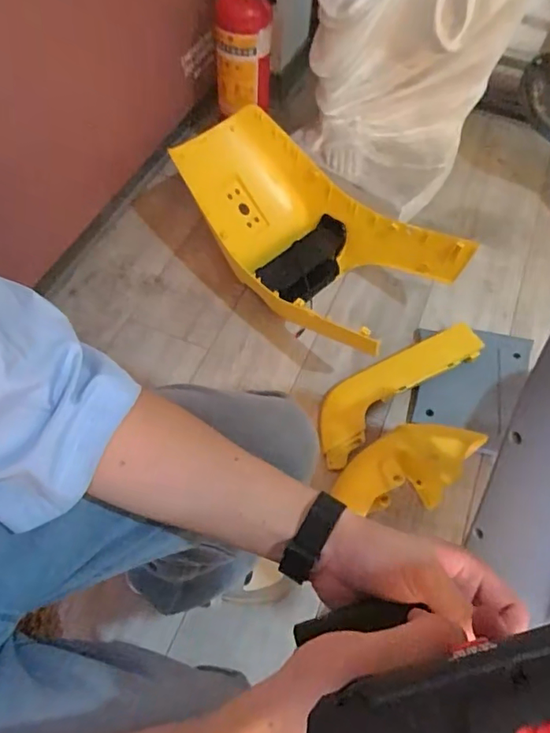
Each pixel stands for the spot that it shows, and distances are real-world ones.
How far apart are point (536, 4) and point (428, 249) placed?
1045 millimetres

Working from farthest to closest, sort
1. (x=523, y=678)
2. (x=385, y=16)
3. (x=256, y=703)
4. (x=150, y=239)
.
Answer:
(x=150, y=239)
(x=385, y=16)
(x=256, y=703)
(x=523, y=678)

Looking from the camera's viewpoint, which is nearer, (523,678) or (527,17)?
(523,678)

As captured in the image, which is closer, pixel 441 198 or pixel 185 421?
pixel 185 421

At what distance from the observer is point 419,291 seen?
1234 mm

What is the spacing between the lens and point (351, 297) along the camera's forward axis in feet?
3.984

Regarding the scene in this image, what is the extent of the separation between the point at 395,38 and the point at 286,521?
42.49 inches

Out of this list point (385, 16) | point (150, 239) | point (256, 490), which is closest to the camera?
point (256, 490)

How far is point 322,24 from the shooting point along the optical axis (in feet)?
3.416

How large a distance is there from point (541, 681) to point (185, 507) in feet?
0.846

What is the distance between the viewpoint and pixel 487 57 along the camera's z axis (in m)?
1.108

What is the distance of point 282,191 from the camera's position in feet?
3.711

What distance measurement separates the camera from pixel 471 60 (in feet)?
3.661

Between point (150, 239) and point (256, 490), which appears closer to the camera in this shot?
point (256, 490)

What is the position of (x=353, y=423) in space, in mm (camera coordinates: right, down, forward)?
(154, 113, 1019)

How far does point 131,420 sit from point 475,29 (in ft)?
3.588

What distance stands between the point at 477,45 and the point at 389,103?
0.736ft

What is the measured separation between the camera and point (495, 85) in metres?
1.536

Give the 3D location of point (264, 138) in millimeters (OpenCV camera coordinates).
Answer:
(-23, -483, 1094)

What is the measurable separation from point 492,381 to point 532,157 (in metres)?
0.722

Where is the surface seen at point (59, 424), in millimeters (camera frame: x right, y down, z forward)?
(-153, 41, 368)

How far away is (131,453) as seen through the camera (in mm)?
378

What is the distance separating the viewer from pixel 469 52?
3.597 ft
